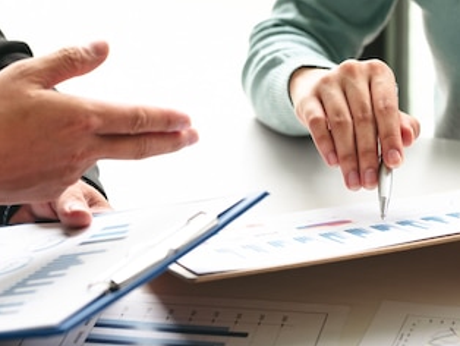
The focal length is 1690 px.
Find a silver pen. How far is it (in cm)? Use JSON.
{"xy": [384, 186], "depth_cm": 123.7}
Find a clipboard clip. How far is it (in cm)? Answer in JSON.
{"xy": [157, 251], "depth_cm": 106.7}
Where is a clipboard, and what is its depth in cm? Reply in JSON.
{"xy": [388, 230], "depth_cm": 118.0}
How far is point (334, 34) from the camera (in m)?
1.567
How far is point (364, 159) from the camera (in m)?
1.260
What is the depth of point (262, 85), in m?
1.466
